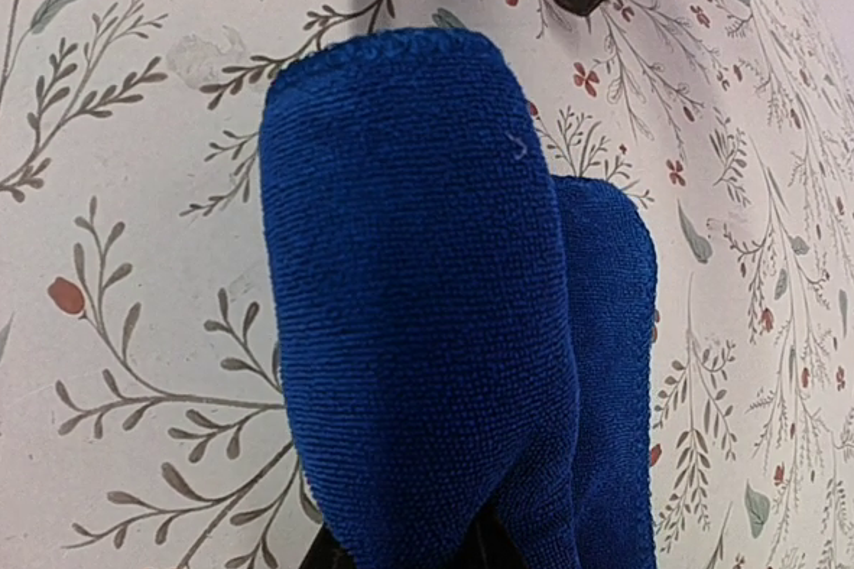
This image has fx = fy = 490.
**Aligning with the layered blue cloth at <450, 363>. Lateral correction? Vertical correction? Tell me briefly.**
About 5 millimetres right and 44 millimetres up.

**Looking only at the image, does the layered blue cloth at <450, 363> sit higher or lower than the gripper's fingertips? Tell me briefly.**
In the image, the layered blue cloth at <450, 363> appears higher than the gripper's fingertips.

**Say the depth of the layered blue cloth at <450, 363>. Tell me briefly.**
Its depth is about 72 millimetres.

